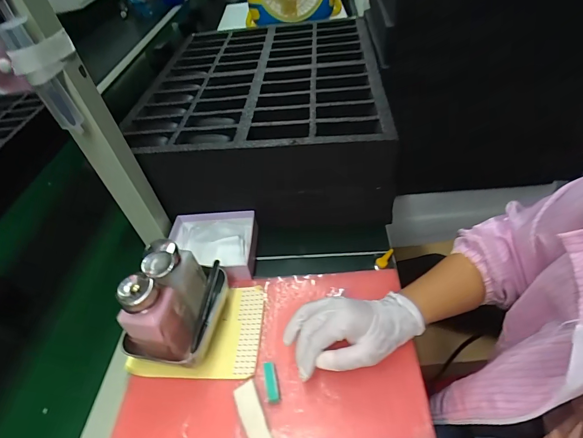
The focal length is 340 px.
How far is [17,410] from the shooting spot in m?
0.776

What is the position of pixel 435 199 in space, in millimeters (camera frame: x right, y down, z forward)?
(424, -57, 1006)

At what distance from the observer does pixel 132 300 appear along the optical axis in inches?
13.40

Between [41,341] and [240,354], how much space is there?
27.54 inches

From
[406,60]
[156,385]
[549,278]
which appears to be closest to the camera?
[549,278]

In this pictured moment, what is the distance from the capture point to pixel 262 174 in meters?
0.499

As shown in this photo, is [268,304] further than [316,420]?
Yes

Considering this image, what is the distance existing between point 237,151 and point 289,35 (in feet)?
1.289

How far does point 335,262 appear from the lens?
0.532m

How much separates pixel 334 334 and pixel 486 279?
0.196 m

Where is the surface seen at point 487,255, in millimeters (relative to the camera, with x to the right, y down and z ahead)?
(227, 42, 396)

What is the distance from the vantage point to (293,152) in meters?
0.469

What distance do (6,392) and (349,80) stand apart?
3.214 ft

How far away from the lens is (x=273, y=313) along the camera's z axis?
18.09 inches

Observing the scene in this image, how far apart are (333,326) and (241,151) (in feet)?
0.846

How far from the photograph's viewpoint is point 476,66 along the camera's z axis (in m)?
0.738

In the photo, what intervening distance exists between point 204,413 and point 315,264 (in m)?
0.252

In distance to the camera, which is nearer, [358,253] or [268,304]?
[268,304]

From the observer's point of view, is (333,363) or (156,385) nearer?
(333,363)

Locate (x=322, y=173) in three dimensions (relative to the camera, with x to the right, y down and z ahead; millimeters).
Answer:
(46, -67, 497)

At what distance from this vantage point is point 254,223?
0.561 meters

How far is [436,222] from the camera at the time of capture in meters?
1.032

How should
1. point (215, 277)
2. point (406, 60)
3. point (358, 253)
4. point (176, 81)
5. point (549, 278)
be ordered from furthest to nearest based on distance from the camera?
point (406, 60) > point (176, 81) > point (358, 253) > point (215, 277) > point (549, 278)
